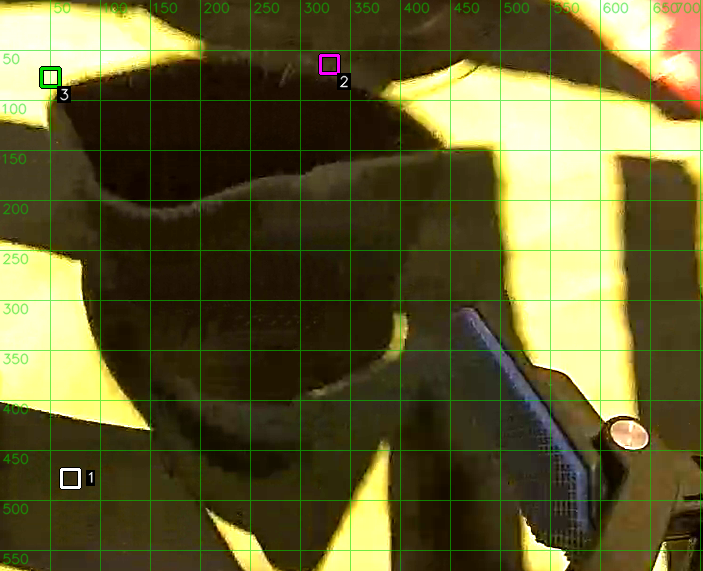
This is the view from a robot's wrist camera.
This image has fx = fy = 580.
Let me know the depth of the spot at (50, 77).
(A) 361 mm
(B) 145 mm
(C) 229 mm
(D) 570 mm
B
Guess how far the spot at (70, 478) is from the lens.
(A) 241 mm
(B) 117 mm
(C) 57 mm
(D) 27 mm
B
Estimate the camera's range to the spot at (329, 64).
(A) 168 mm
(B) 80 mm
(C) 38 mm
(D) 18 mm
A
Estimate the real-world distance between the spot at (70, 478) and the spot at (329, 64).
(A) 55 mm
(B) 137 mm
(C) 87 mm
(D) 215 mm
B
